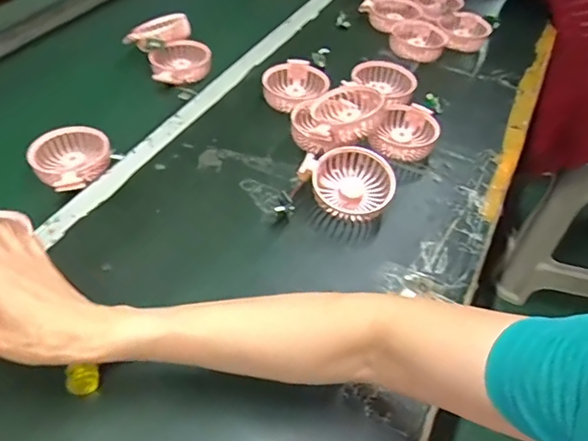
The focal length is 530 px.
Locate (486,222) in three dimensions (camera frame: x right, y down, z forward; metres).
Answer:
(0.222, 0.002, 0.603)

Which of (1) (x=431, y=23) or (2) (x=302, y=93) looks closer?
(2) (x=302, y=93)

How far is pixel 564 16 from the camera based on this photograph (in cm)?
100.0

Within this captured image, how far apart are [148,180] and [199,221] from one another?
3.21 inches

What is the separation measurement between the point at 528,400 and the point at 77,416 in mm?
336

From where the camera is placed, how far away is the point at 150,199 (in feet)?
1.901

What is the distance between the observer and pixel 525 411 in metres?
0.280

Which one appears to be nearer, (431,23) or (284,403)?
(284,403)

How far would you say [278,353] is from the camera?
380 millimetres

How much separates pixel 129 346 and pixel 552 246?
114.4 cm

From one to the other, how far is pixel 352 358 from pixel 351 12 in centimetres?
69.2

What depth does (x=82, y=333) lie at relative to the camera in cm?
38.2

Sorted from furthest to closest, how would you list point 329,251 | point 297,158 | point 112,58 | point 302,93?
point 112,58 → point 302,93 → point 297,158 → point 329,251

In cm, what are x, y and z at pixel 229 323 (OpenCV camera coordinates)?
(-4.6, 7.5, 38.2)

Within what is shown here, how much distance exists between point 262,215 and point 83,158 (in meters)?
0.245

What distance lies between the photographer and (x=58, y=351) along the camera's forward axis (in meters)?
0.375

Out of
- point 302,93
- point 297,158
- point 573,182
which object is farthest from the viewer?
point 573,182

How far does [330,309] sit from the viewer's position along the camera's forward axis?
36.5cm

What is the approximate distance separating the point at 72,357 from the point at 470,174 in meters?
0.498

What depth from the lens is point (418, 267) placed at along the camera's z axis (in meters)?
0.547

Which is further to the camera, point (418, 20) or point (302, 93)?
point (418, 20)

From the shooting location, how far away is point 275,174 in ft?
2.091

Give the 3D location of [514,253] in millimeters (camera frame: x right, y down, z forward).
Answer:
(555, 82, 1313)
